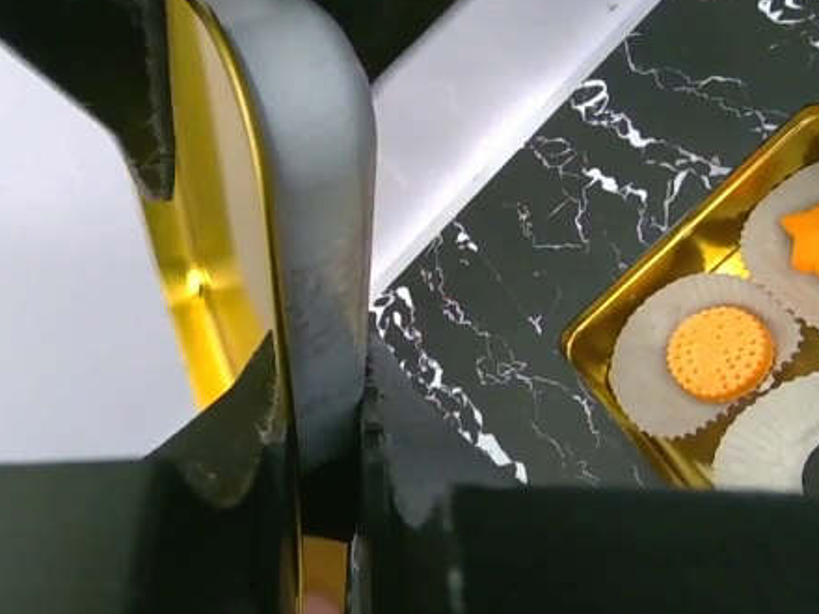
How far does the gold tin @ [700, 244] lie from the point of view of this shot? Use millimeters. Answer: 363
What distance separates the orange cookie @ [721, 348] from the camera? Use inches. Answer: 13.6
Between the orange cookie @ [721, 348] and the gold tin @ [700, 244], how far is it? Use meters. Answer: 0.053
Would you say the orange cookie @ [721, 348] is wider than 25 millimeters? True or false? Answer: True.
